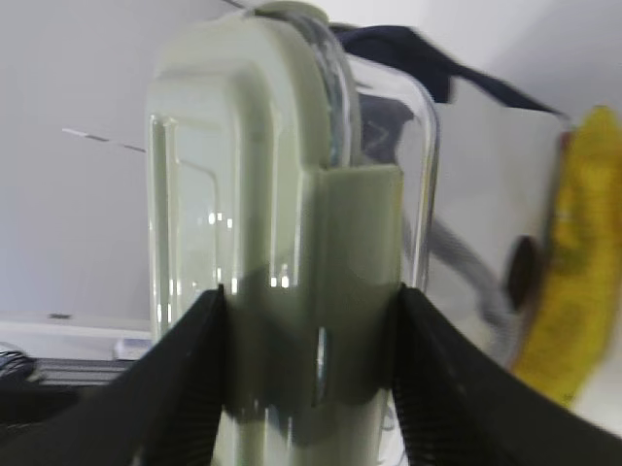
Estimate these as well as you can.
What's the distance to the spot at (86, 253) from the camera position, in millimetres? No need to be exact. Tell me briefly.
Somewhere near 1038 millimeters.
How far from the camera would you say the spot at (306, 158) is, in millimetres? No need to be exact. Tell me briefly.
Roughly 89 millimeters.
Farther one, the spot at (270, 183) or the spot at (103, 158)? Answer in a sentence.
It would be the spot at (103, 158).
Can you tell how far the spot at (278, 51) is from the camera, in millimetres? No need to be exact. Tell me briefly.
About 92 millimeters from the camera.
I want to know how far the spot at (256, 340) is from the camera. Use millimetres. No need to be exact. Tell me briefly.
Around 100 millimeters.
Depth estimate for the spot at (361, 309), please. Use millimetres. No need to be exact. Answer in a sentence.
That's 96 millimeters.
